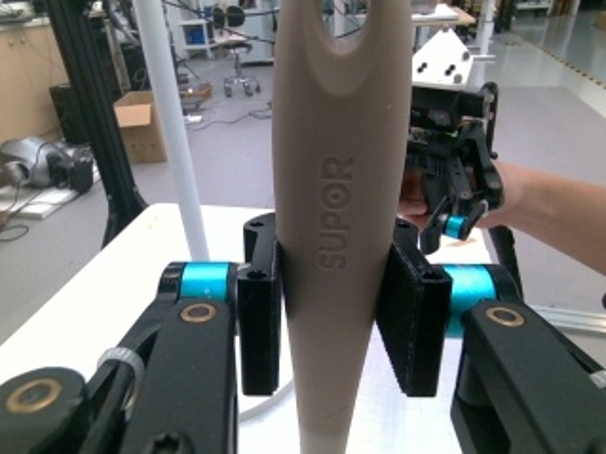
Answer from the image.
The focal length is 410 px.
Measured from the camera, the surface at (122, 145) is 5 ft away.
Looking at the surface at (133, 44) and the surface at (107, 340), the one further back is the surface at (133, 44).
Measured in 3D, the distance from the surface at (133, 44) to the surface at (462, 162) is 12 ft.
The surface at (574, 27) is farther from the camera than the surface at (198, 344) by 18 ft.
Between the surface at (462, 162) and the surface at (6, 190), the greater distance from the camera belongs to the surface at (6, 190).
